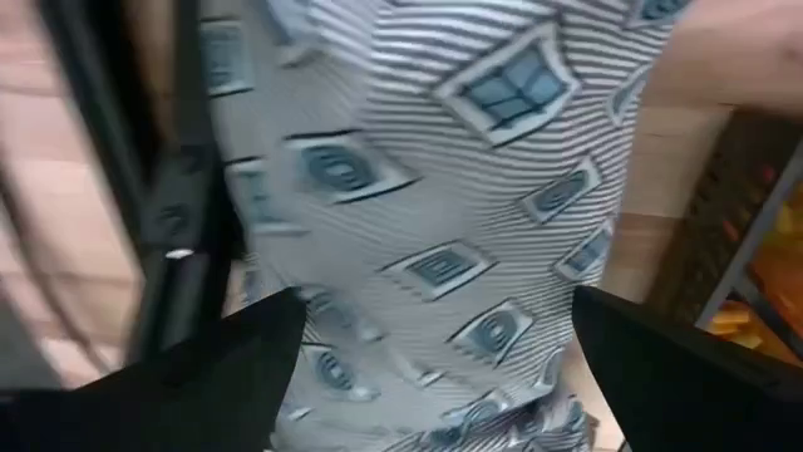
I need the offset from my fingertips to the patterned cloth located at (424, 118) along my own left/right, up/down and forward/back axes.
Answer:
left 0.3 inches, then up 2.0 inches, then back 1.5 inches
